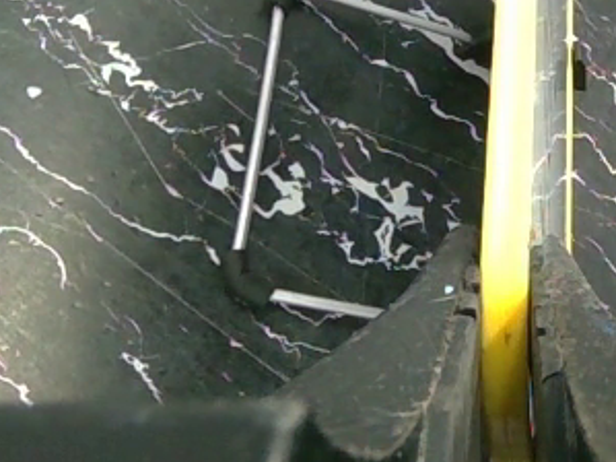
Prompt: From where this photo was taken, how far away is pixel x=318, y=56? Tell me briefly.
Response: Pixel x=318, y=56 appears at a camera distance of 41.2 cm.

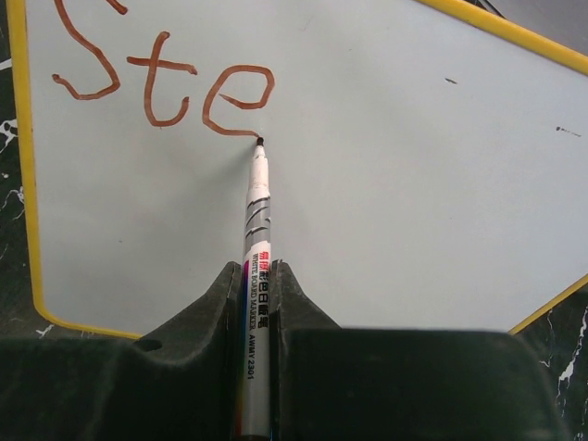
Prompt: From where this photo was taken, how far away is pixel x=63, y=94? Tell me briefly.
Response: Pixel x=63, y=94 appears at a camera distance of 17.8 cm.

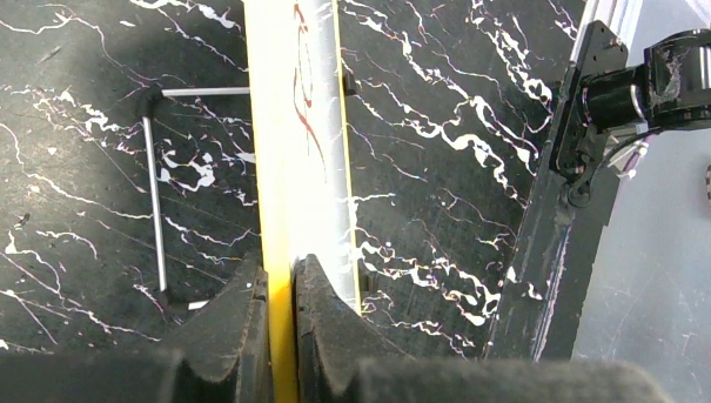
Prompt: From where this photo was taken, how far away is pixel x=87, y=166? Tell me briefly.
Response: Pixel x=87, y=166 appears at a camera distance of 31.3 cm.

